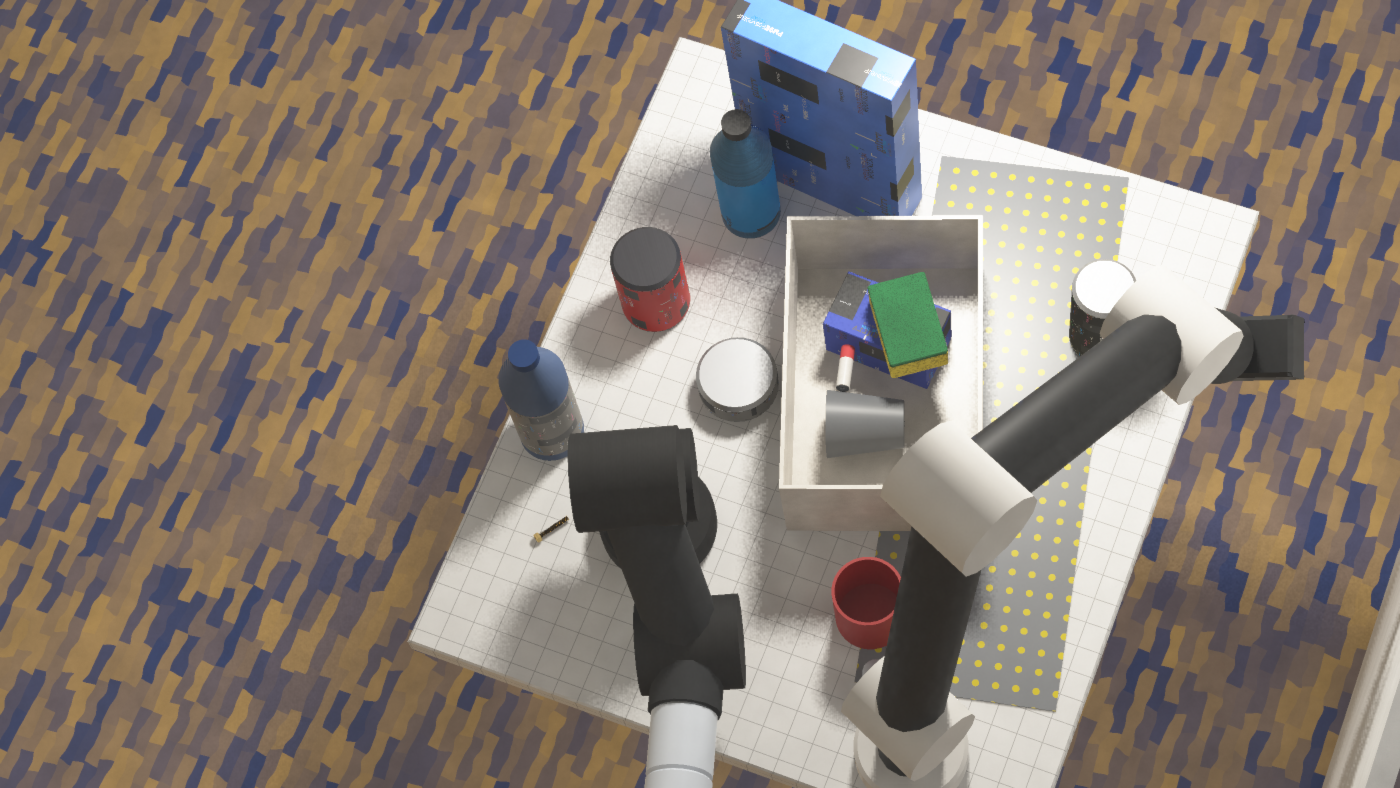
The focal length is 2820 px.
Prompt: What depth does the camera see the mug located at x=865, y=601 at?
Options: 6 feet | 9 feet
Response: 9 feet

